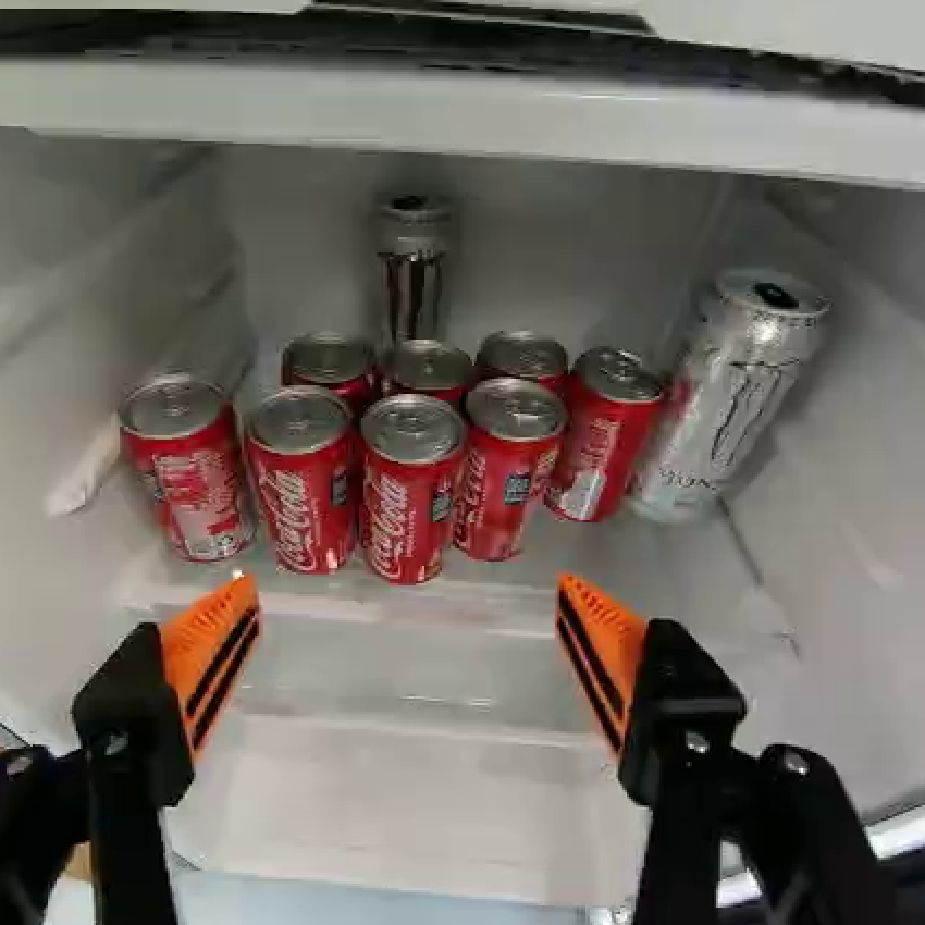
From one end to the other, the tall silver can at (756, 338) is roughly 15.5 cm.
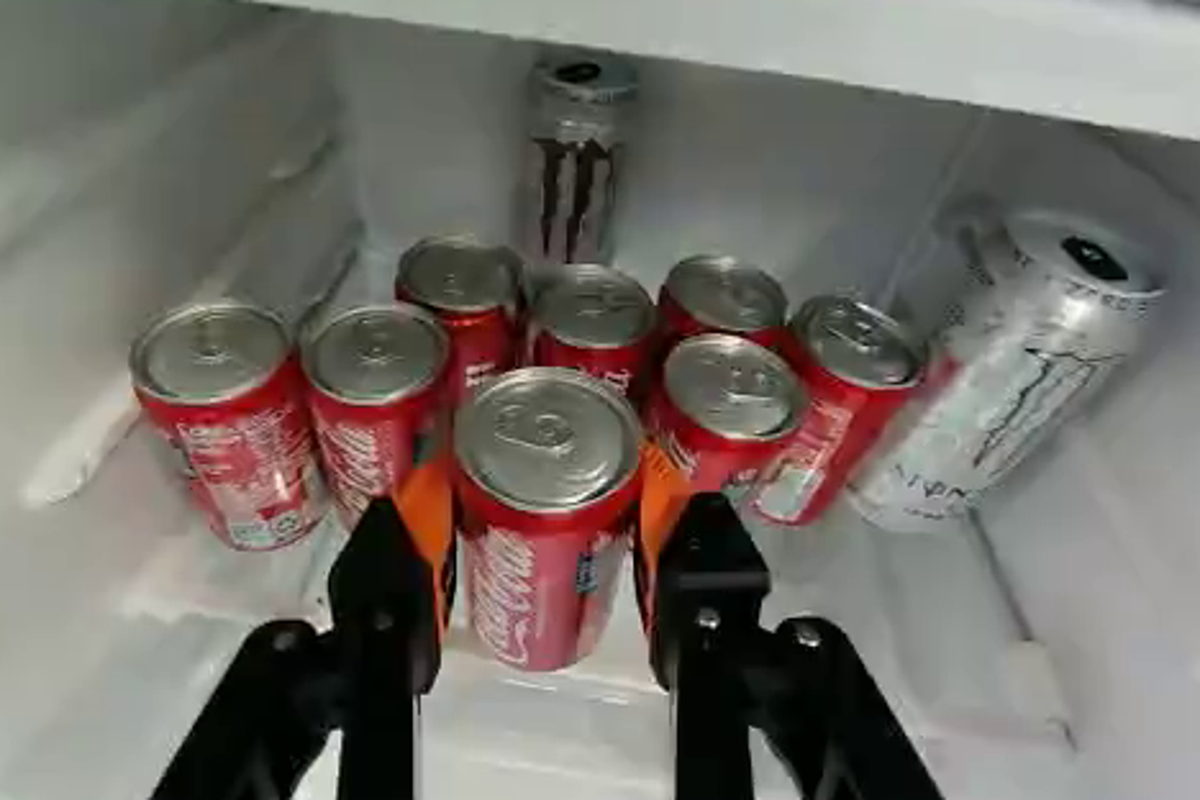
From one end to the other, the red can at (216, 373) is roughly 10.7 cm.
